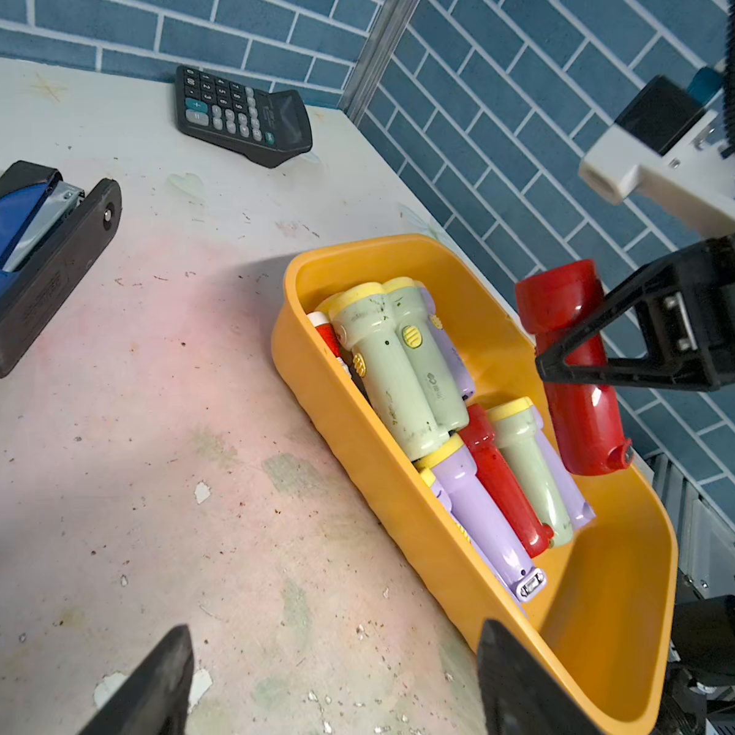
In this camera frame, is the blue-and-black stapler @ x=44, y=231 above or below where the gripper is pointing, i.e. should it move up or down?
up
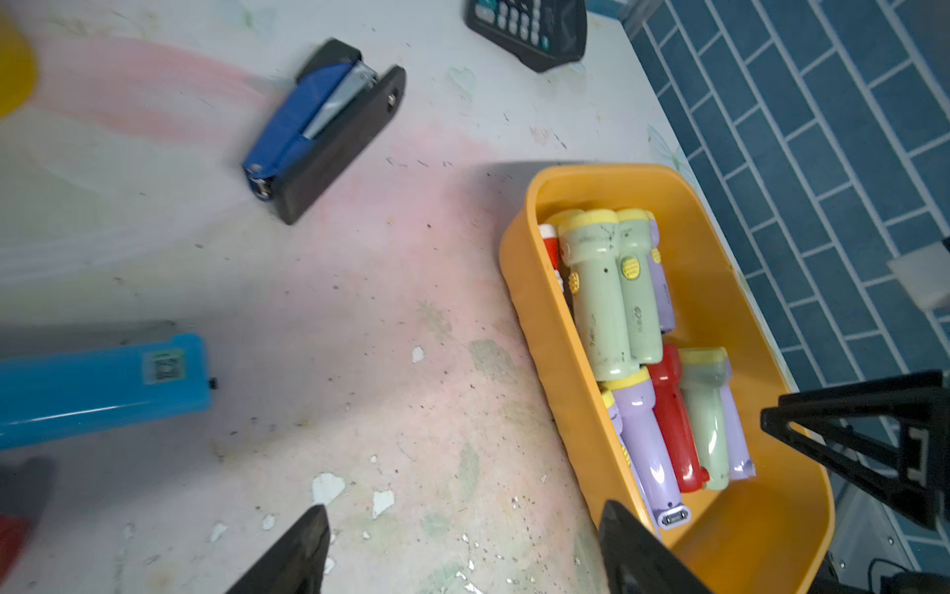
In this camera frame, is the blue-and-black stapler @ x=341, y=104 above or below where the gripper is pointing, i.e. should it move up or down?
up
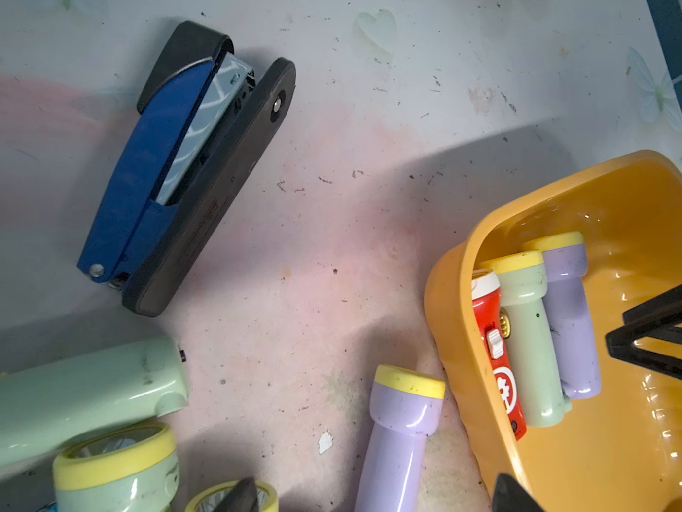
In this camera frame, is the blue-and-black stapler @ x=209, y=121 above or below where the gripper is pointing, i.e. should it move up or down?
up
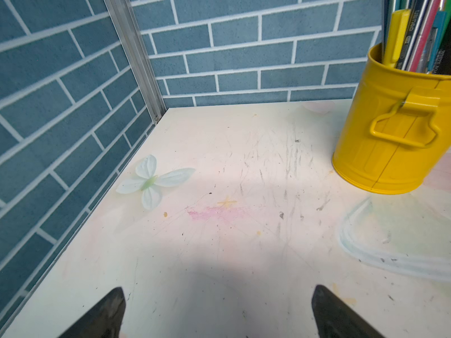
In this camera frame, is the pen cup @ x=411, y=113 above or below where the gripper is pointing, i.e. should it move up or down?
up
